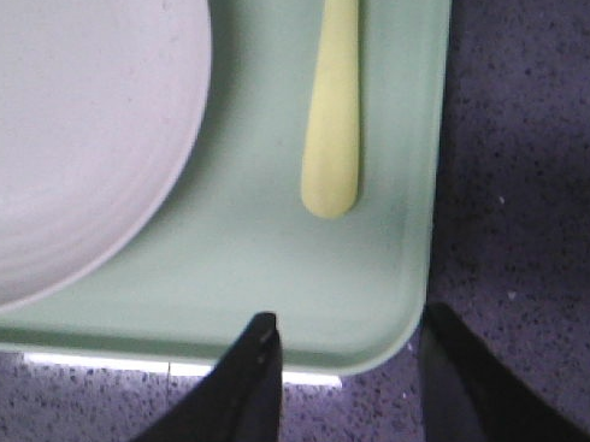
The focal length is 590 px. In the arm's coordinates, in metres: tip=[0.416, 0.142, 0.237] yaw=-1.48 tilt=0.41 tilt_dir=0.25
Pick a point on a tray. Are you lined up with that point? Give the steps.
Tray: pixel (232, 247)
Going straight down, the gripper lands at: (381, 286)
Offset right in the image ≈ -0.059 m
Offset up in the image ≈ 0.016 m
Image right, in the arm's axes = (cos(yaw), sin(yaw)) = (cos(-1.48), sin(-1.48)) = (0.091, -0.996)
Image up, in the arm's axes = (-sin(yaw), cos(yaw)) = (0.996, 0.091)
Move = offset right · image right + offset up · image up = -0.059 · (0.091, -0.996) + 0.016 · (0.996, 0.091) = (0.011, 0.060) m
Goal = tip + move = (0.416, 0.142) + (0.011, 0.060) = (0.427, 0.202) m
Length of the move = √(0.011² + 0.060²) = 0.061 m
Lined up (within 0.02 m)? 0.061 ≥ 0.02, so no
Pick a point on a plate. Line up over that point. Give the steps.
Plate: pixel (88, 18)
Going straight down, the gripper lands at: (381, 286)
Offset right in the image ≈ -0.112 m
Offset up in the image ≈ 0.107 m
Image right, in the arm's axes = (cos(yaw), sin(yaw)) = (cos(-1.48), sin(-1.48)) = (0.091, -0.996)
Image up, in the arm's axes = (-sin(yaw), cos(yaw)) = (0.996, 0.091)
Move = offset right · image right + offset up · image up = -0.112 · (0.091, -0.996) + 0.107 · (0.996, 0.091) = (0.096, 0.121) m
Goal = tip + move = (0.416, 0.142) + (0.096, 0.121) = (0.512, 0.263) m
Length of the move = √(0.096² + 0.121²) = 0.154 m
Lined up to begin with (within 0.02 m)? 0.154 ≥ 0.02, so no
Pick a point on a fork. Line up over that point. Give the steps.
Fork: pixel (331, 149)
Going straight down, the gripper lands at: (381, 286)
Offset right in the image ≈ -0.018 m
Offset up in the image ≈ 0.053 m
Image right, in the arm's axes = (cos(yaw), sin(yaw)) = (cos(-1.48), sin(-1.48)) = (0.091, -0.996)
Image up, in the arm's axes = (-sin(yaw), cos(yaw)) = (0.996, 0.091)
Move = offset right · image right + offset up · image up = -0.018 · (0.091, -0.996) + 0.053 · (0.996, 0.091) = (0.051, 0.023) m
Goal = tip + move = (0.416, 0.142) + (0.051, 0.023) = (0.467, 0.165) m
Length of the move = √(0.051² + 0.023²) = 0.056 m
Lined up to begin with (within 0.02 m)? 0.056 ≥ 0.02, so no
